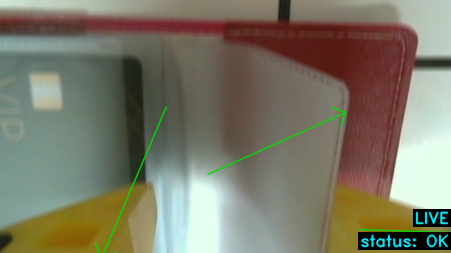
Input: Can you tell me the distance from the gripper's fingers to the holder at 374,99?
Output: 56 mm
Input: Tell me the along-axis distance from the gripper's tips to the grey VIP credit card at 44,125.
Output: 16 mm
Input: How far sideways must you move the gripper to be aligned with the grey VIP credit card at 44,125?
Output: left: 56 mm
